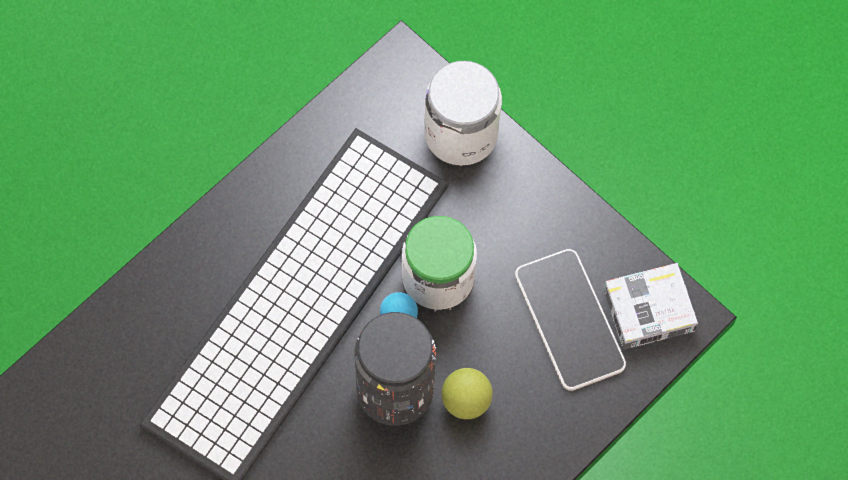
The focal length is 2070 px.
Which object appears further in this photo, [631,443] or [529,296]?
[631,443]

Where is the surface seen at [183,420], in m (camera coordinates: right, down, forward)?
(-0.266, 0.200, 2.294)

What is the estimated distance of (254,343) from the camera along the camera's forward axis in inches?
91.69

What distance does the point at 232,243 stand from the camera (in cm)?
239.3

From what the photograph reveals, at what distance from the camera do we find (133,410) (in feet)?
7.596

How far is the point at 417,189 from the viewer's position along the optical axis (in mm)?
2403

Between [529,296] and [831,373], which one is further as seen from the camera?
[831,373]

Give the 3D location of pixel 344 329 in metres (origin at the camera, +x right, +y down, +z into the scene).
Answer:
(-0.090, 0.101, 2.341)

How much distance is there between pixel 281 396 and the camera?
2.306m

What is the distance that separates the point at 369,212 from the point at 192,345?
255 mm

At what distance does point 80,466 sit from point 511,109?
4.087 ft

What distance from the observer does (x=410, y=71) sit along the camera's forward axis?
247.9 cm

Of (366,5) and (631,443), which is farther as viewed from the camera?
(366,5)

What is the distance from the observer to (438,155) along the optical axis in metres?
2.424

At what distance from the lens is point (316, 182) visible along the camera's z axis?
240.9 cm

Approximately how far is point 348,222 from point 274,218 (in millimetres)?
89

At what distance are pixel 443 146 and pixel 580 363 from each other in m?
0.297
